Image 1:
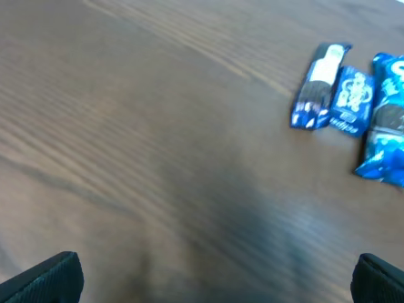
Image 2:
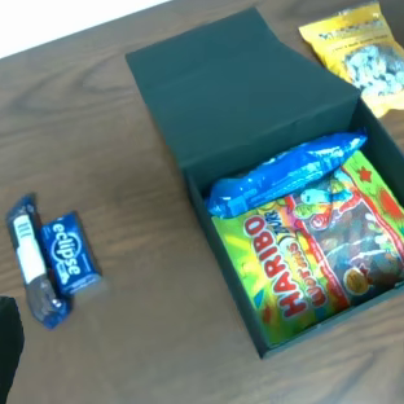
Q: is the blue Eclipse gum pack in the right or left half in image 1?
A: Right
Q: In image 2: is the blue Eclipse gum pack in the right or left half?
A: Left
